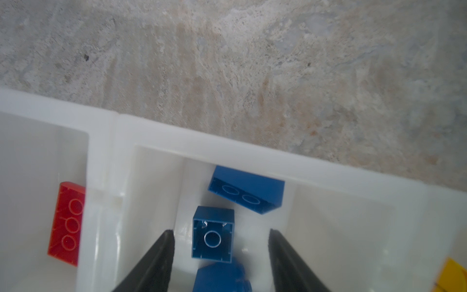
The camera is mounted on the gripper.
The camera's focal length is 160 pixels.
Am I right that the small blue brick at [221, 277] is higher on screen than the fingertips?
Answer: no
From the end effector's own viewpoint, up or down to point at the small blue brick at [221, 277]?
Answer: down
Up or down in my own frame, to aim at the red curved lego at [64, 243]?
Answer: down
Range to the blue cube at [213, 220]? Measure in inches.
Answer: around 4.9 inches
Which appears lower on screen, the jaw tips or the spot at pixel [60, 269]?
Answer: the spot at pixel [60, 269]
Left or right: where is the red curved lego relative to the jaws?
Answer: left
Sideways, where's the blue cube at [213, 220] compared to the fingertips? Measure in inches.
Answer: left by 0.2 inches
